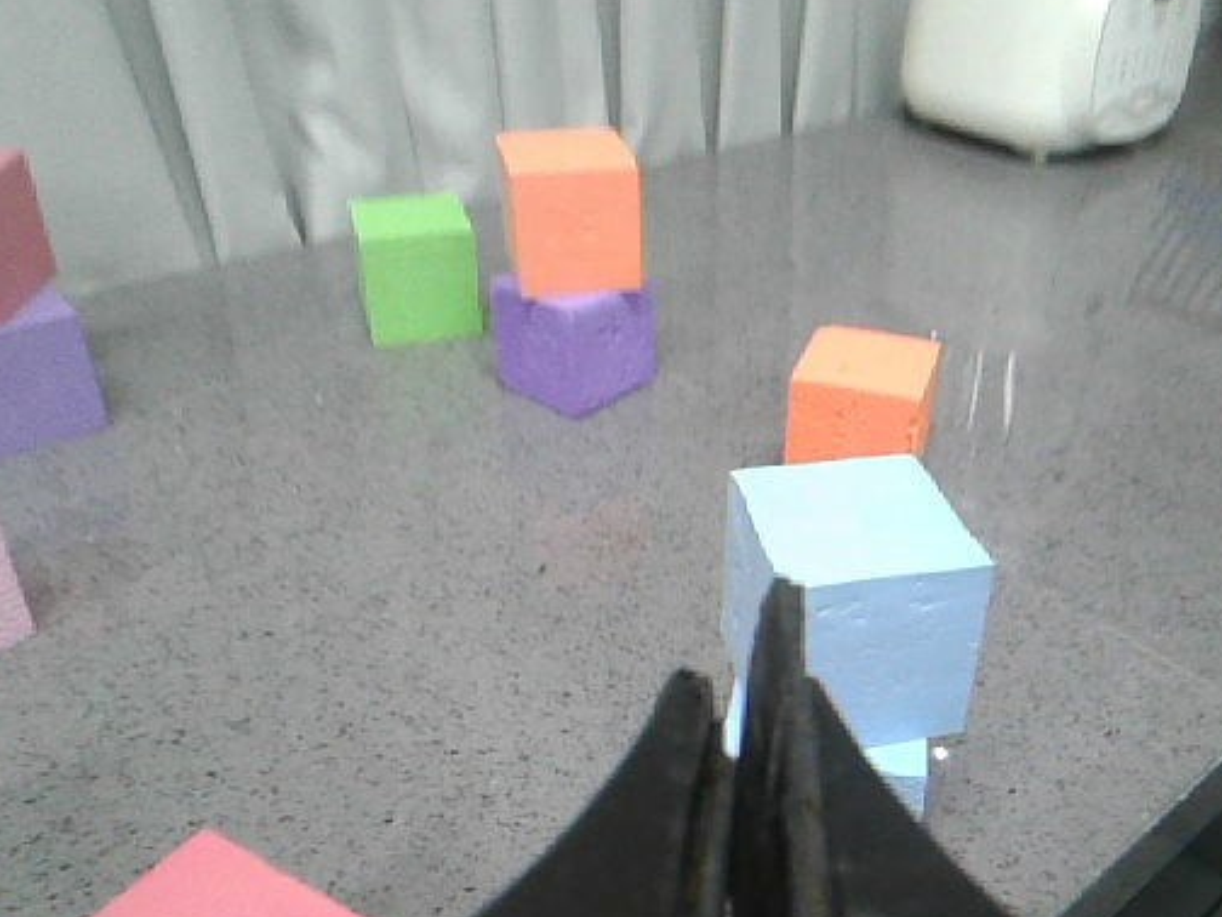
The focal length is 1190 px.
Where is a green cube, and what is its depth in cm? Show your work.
Pixel: (410, 238)
Opposite edges: (409, 198), (426, 340)
Apparent span = sqrt((426 - 409)^2 + (340 - 198)^2) = 143 px
Real span: about 8.0 cm
Distance from the camera = focal length * real span / apparent span = 1190 * 8.0 / 143 = 66.6 cm
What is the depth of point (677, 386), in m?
0.642
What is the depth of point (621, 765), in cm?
10.1
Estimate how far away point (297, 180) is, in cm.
77.6
